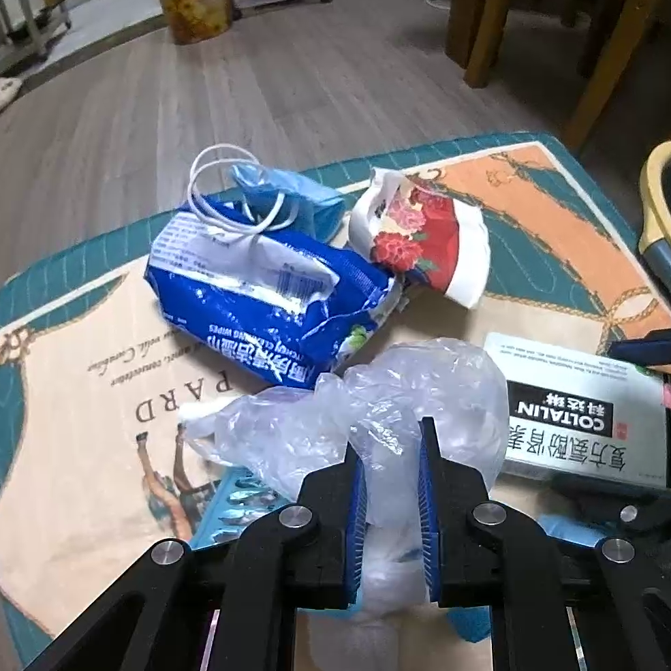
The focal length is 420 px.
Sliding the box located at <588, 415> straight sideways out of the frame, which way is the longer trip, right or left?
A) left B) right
A)
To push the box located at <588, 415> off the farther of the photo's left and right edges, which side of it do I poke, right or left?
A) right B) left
A)
